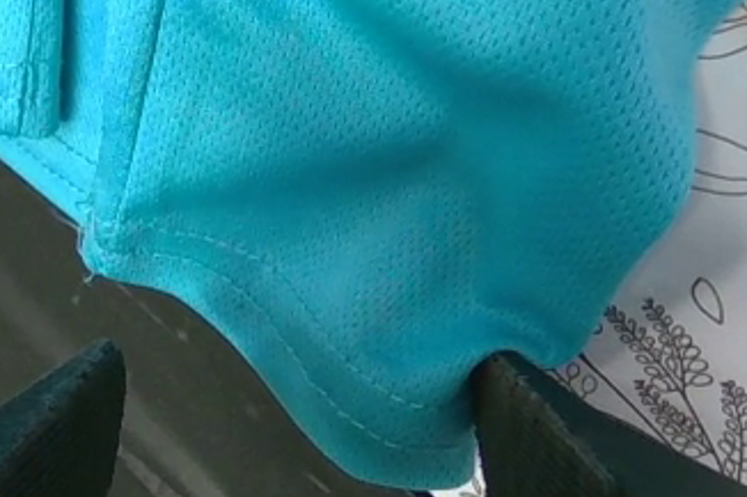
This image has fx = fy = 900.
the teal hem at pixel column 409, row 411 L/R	right
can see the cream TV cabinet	0
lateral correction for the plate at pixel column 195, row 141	plate not found
